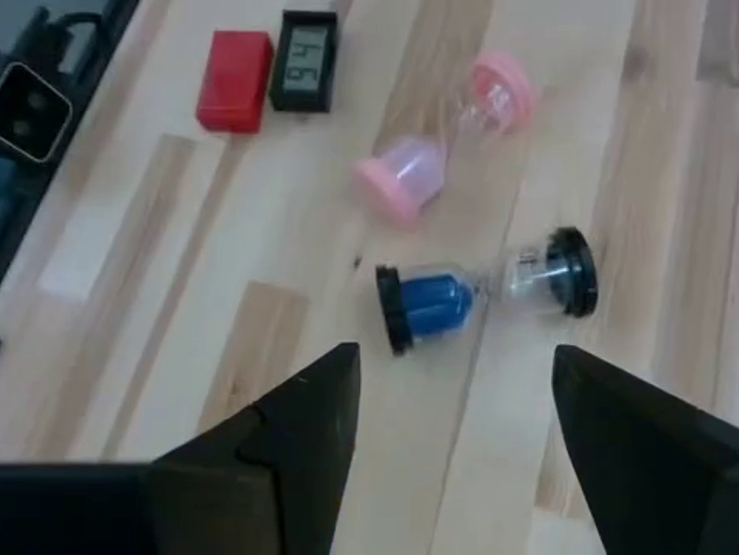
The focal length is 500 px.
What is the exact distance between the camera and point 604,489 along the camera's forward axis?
0.080m

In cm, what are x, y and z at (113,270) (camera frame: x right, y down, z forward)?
(-14.6, -0.4, 29.9)

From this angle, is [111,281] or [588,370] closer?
[588,370]

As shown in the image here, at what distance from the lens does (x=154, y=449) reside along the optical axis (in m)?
0.269

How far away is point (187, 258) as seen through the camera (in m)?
0.295

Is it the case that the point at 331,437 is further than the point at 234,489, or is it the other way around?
the point at 331,437

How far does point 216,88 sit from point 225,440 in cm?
28.2

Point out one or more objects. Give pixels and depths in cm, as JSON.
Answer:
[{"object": "black-capped blue sand timer", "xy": [485, 290], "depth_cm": 26.9}]

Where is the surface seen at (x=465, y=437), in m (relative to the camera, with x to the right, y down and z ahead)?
(0.049, 0.081, 0.250)

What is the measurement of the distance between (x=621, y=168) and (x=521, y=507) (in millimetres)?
193

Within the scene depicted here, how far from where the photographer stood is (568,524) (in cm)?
23.4

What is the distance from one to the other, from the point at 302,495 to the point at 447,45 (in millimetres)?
305

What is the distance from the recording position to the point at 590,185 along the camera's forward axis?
10.90 inches

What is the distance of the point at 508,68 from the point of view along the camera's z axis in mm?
255

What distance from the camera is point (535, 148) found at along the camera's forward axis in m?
0.287

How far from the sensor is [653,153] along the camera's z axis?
277 millimetres

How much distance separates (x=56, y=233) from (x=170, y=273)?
7.7cm

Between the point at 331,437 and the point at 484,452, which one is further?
the point at 484,452
